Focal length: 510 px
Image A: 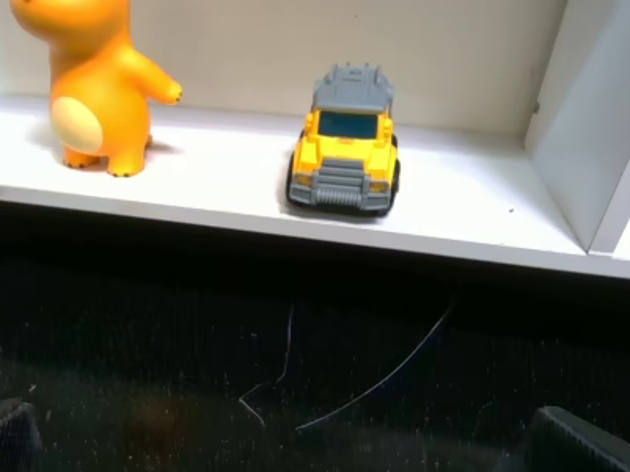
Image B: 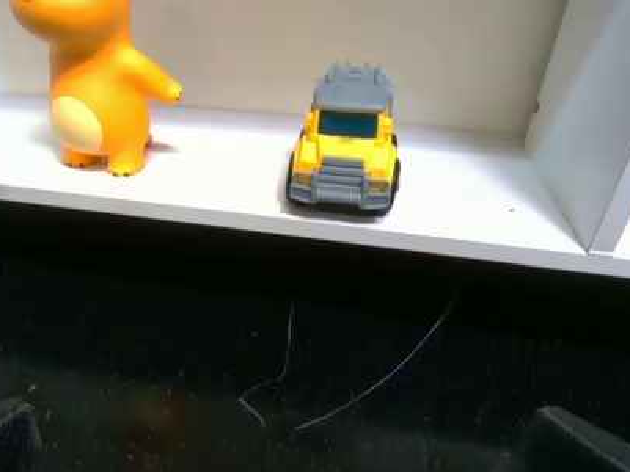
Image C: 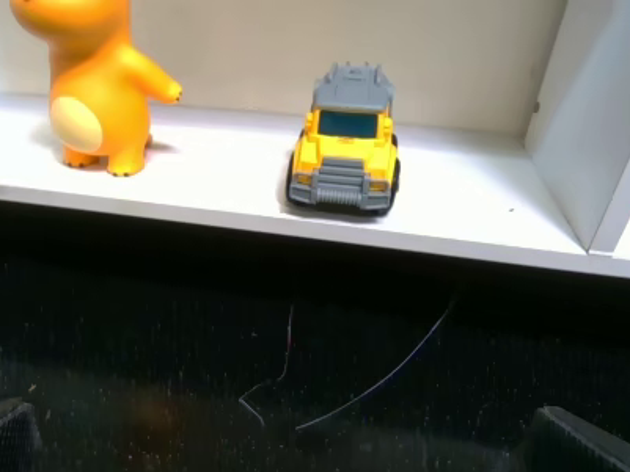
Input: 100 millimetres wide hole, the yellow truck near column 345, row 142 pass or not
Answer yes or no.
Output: Yes.
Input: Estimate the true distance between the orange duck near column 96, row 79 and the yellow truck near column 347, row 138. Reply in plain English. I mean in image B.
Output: Just about 157 millimetres.
